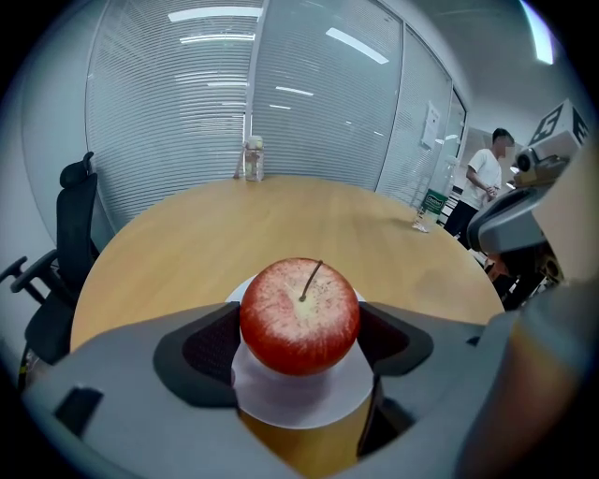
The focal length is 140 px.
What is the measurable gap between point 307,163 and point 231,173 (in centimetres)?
46.6

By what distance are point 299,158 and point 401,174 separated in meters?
1.100

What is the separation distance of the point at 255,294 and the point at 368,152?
4.025 ft

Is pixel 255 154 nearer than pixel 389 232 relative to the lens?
No

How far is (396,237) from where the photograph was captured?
281 millimetres

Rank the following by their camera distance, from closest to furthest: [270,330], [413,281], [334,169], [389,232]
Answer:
[270,330]
[413,281]
[389,232]
[334,169]

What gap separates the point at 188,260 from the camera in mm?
159

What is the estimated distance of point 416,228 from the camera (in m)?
0.341

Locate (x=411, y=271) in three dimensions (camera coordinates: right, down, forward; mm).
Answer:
(183, 54, 192)

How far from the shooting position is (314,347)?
6.5 centimetres

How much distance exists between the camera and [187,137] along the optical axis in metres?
0.528

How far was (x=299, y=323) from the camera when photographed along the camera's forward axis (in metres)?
0.071

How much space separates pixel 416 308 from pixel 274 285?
179 mm

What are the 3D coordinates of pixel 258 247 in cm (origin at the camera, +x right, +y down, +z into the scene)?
(-5.9, 1.3, 20.1)

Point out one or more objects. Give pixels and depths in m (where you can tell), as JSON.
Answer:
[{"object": "black office chair", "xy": [69, 224]}, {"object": "red apple", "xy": [300, 316], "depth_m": 0.074}, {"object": "person", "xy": [487, 179]}, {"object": "small white plate", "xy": [302, 413]}, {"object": "clear jar", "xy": [250, 160]}]

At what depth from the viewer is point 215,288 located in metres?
0.135

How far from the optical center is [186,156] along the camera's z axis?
1.912 feet

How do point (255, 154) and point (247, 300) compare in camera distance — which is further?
point (255, 154)
